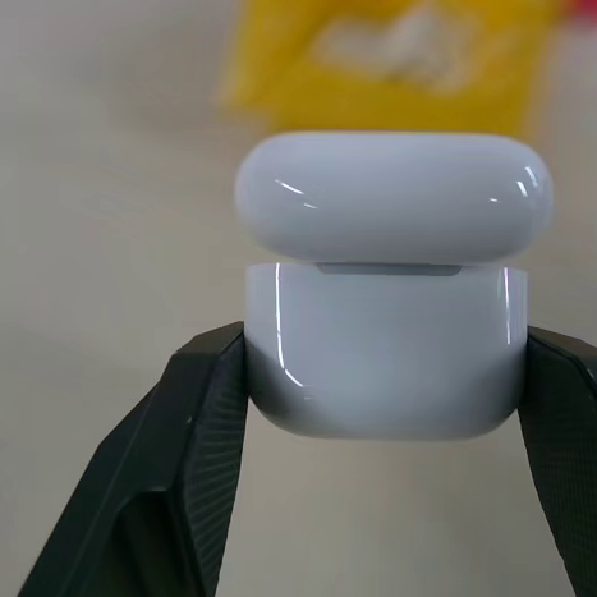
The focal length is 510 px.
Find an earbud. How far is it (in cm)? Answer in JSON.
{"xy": [389, 335], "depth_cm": 8.5}
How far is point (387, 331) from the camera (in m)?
0.09
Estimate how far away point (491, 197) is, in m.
0.08
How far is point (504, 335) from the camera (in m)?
0.09
